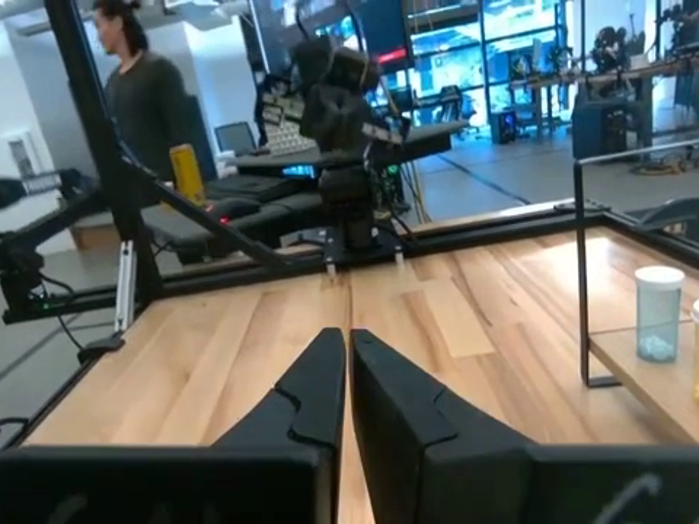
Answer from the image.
How far does the spot at pixel (321,396) lie from the point of view of this shot?
a. 12.3 centimetres
b. 7.1 centimetres
=> b
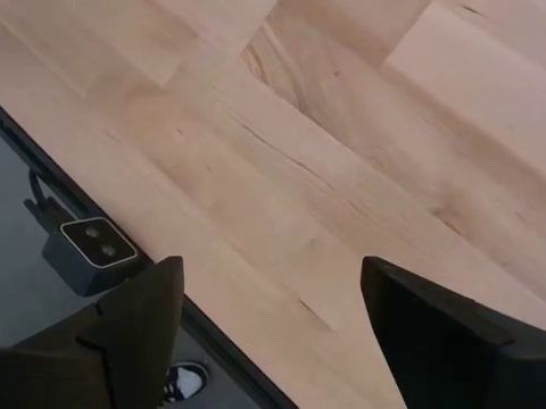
How far does the spot at pixel (256,148) lie from the point of view of this shot?
a. 40.5 centimetres
b. 24.6 centimetres
=> b
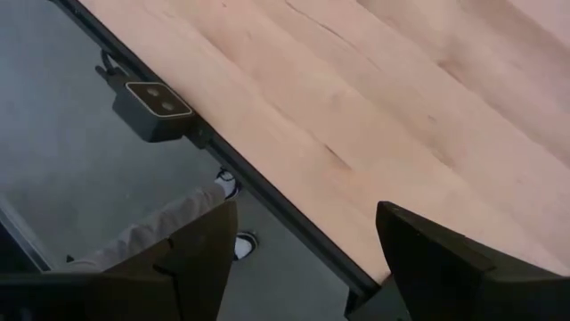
How far does the spot at pixel (77,223) lie from the point of view of this shot?
a. 160.1 centimetres
b. 105.0 centimetres
=> a
